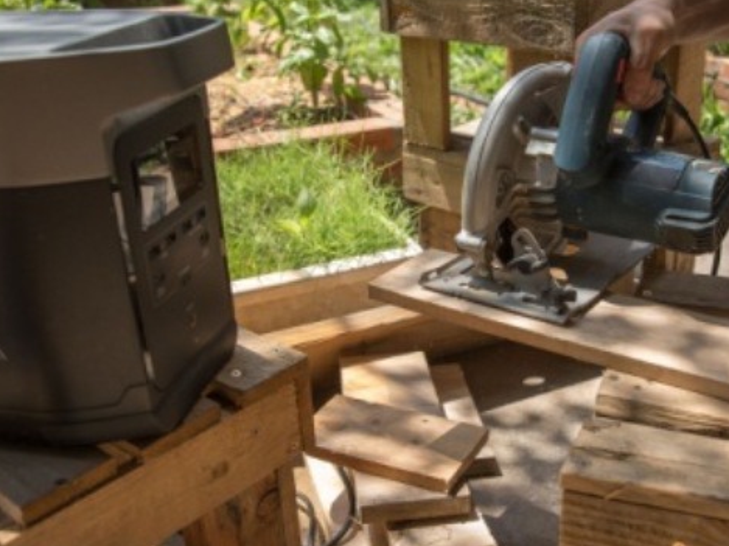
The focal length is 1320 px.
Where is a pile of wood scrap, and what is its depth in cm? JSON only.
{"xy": [406, 492], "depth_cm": 123.7}
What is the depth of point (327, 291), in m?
1.54
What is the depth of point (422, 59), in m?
1.54
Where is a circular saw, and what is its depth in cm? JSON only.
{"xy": [577, 192], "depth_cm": 117.2}
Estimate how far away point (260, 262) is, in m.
1.56
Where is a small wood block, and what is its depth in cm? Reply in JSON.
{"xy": [395, 442], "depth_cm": 128.1}
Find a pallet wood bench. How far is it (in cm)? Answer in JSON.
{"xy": [509, 25], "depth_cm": 141.8}
